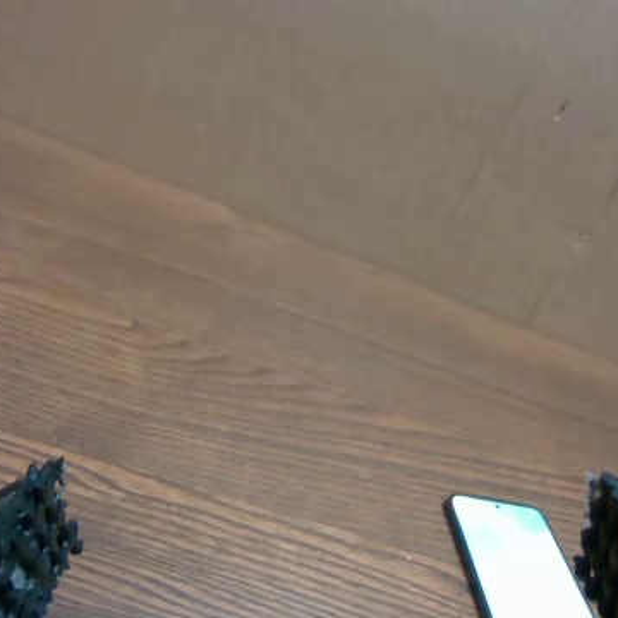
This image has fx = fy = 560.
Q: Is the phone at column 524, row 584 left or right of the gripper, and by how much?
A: Right 11 cm.
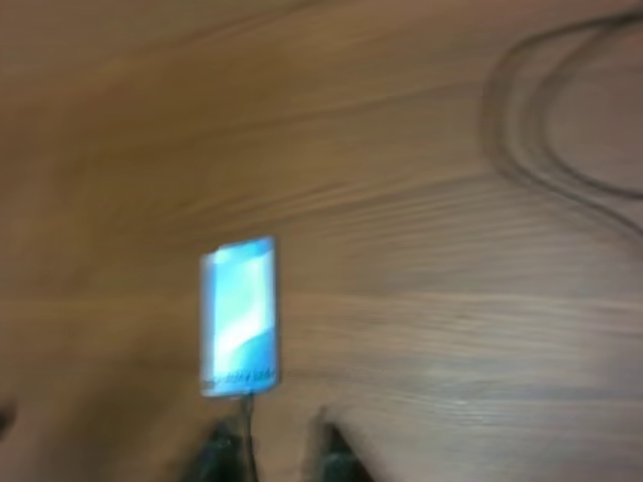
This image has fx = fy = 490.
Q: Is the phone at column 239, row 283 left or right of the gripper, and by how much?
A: Left 5 cm.
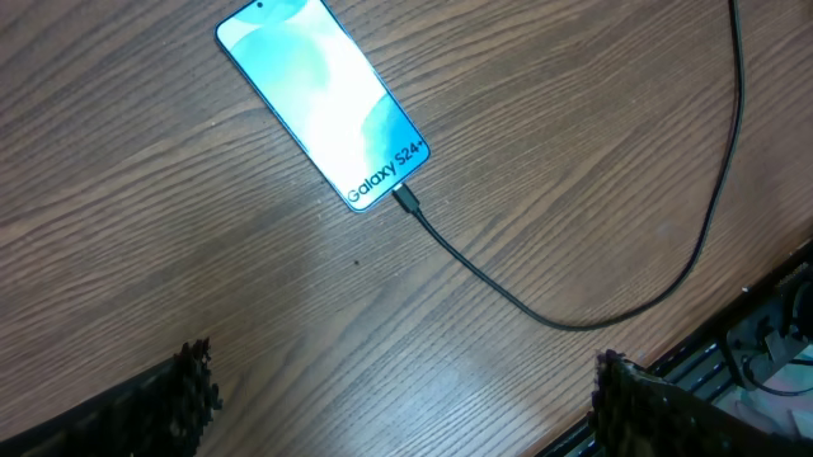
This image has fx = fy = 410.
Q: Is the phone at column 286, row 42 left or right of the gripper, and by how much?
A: Left 8 cm.
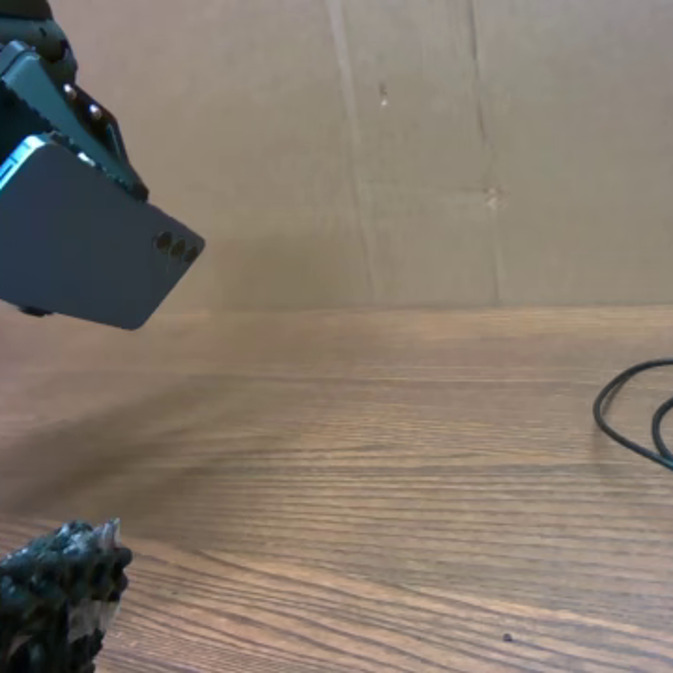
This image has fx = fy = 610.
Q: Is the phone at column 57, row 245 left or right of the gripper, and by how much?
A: Left 17 cm.
